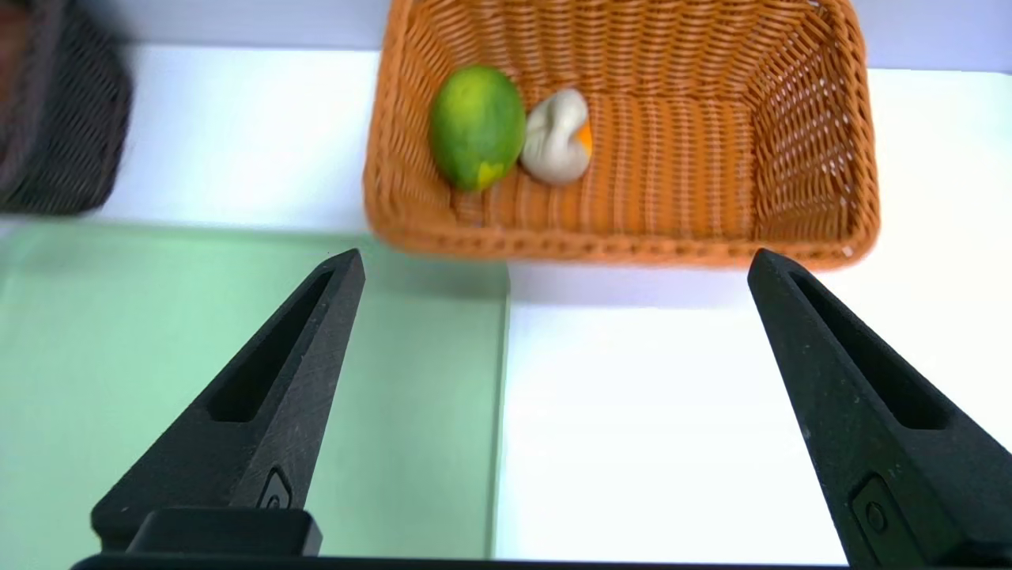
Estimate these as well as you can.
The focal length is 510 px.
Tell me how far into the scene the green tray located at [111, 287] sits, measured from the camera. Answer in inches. 15.0 in
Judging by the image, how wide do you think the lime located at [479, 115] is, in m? 0.064 m
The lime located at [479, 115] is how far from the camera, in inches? 13.1 in
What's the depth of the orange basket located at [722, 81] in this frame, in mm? 379 mm
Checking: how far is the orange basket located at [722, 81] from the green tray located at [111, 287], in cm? 48.1 cm
